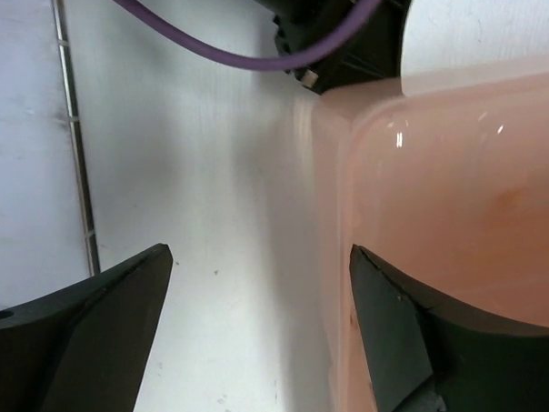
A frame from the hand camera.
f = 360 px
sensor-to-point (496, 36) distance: 27.7cm
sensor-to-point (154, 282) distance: 12.9cm
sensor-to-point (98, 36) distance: 26.1cm
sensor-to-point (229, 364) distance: 34.5cm
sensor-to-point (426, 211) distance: 30.7cm
